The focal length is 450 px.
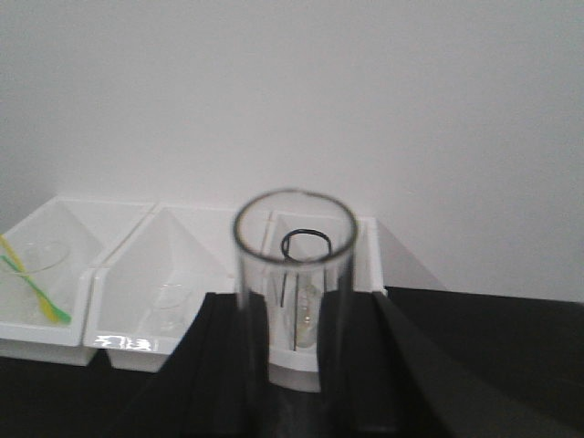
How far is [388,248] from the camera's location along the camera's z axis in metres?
0.66

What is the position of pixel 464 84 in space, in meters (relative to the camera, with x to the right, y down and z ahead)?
(0.207, -0.144, 0.546)

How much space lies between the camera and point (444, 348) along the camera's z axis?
0.56 meters

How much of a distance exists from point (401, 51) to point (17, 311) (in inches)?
22.18

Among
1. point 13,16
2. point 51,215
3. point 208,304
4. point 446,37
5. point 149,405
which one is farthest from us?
point 51,215

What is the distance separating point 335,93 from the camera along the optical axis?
1.866 feet

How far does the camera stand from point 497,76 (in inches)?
21.17

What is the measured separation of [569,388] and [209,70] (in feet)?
1.85

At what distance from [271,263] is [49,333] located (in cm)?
48.1

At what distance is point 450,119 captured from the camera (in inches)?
22.27

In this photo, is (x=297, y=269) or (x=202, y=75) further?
(x=202, y=75)

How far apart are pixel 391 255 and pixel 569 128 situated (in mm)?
275

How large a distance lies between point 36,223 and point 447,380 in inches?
26.01

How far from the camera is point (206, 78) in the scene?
22.84 inches

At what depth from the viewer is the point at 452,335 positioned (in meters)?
0.59

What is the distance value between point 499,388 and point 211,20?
540 mm

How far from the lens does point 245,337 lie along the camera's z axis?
9.6 centimetres

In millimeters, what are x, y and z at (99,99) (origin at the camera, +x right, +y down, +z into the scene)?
(-257, -140, 610)

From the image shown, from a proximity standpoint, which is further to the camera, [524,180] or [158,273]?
[158,273]

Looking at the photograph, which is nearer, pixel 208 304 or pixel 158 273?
pixel 208 304

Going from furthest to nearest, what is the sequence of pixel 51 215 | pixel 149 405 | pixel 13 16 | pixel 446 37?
1. pixel 51 215
2. pixel 13 16
3. pixel 446 37
4. pixel 149 405

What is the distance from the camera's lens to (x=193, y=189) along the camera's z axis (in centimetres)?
65.1

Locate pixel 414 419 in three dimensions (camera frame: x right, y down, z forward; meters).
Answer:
(0.020, 0.034, 0.073)
